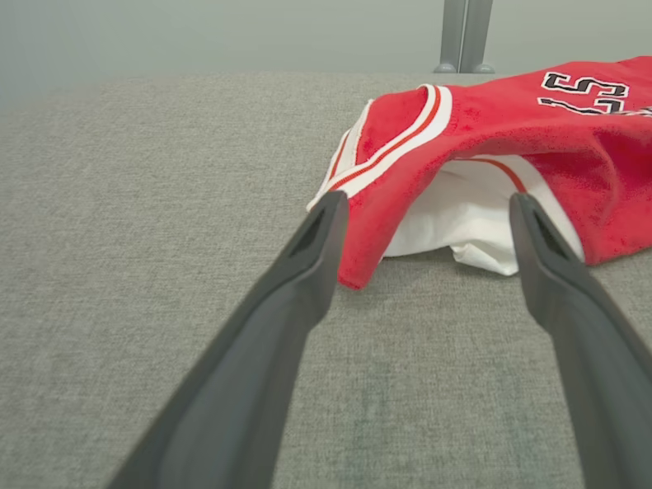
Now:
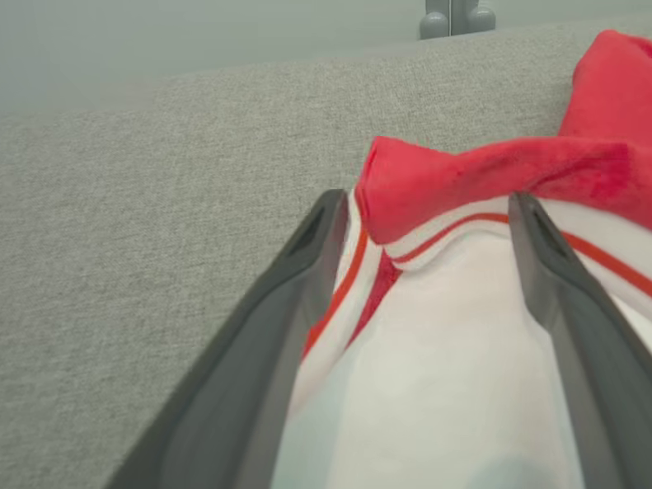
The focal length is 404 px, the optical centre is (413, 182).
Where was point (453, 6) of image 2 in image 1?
[462, 61]
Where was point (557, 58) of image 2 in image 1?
hidden
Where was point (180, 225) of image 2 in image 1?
[270, 144]
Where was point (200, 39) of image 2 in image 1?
[255, 57]
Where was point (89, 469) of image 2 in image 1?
[218, 240]
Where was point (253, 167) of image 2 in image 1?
[315, 121]
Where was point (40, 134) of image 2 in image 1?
[165, 90]
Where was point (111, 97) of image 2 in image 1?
[213, 76]
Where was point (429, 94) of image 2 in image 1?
hidden
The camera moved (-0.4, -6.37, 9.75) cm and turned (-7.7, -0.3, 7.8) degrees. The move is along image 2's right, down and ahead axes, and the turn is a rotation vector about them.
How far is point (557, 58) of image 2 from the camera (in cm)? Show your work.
Match in image 1: hidden, so can't triangulate
Depth by eye ≈ 22.3 cm
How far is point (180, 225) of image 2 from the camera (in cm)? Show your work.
Match in image 1: (270, 144)
Lens distortion: small
With the camera's turn undone = (270, 144) rotated by (7.7, 0.3, -7.8) degrees = (262, 109)
Disparity in y = 109 − 225 = -116 px
Pixels from centre = 109 − 182 = -73 px
Depth = (focal length × move down − pixels from centre × move ahead) / disparity = (404 × (-6.37) − (-73) × 9.75) / (-116) = (-2573.48 − (-711.75)) / (-116) = -1861.73 / (-116) = 16.0 cm
